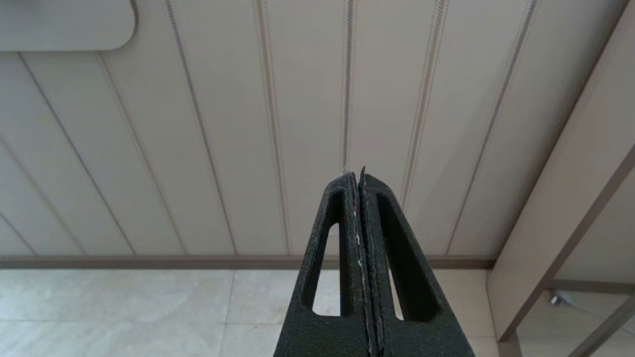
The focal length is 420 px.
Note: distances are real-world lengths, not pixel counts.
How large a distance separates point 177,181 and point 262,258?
0.269 metres

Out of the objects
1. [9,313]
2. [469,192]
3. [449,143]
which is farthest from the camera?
[9,313]

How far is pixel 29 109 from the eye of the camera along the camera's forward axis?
0.633m

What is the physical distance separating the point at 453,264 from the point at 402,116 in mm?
430

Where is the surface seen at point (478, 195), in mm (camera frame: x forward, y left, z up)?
(766, -296, -31)

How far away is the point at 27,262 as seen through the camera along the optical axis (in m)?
0.914

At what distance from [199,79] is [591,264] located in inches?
32.25

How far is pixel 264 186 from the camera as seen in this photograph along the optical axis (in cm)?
75.9

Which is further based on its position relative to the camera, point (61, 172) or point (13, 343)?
point (13, 343)

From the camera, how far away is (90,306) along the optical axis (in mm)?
857

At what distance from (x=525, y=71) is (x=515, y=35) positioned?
0.062 meters

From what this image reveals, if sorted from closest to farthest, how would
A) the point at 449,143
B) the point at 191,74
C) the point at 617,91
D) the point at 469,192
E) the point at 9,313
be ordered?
1. the point at 617,91
2. the point at 191,74
3. the point at 449,143
4. the point at 469,192
5. the point at 9,313

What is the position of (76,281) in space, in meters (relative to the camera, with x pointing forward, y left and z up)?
(0.897, 0.526, -0.225)

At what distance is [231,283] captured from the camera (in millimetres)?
890

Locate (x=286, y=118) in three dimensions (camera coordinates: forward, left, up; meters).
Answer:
(0.654, 0.048, 0.093)

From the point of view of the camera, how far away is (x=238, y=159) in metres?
0.713

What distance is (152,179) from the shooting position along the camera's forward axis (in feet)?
2.433

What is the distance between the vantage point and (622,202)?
71.1 centimetres

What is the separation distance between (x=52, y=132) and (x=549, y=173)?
0.799 m

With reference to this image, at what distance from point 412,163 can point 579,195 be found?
25.1 centimetres

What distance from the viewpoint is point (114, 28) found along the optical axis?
1.758 feet

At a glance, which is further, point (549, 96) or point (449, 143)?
point (449, 143)

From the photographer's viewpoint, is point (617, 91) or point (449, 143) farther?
point (449, 143)
